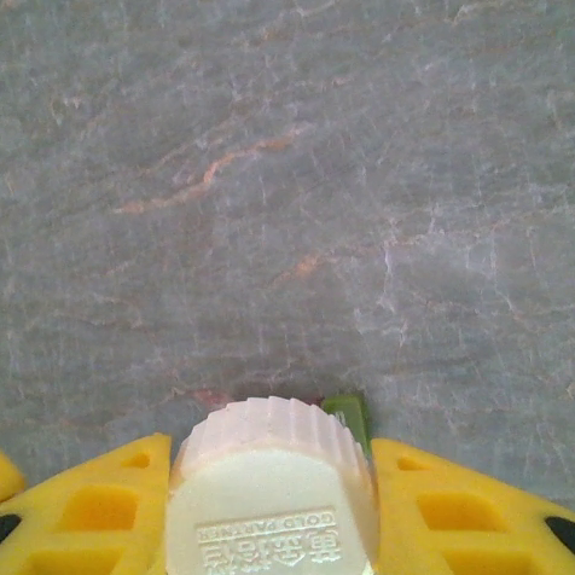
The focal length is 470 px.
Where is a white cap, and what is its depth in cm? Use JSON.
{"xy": [271, 501], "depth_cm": 7.4}
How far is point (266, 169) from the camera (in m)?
0.372
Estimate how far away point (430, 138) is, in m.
0.329
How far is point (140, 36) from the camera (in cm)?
41.8
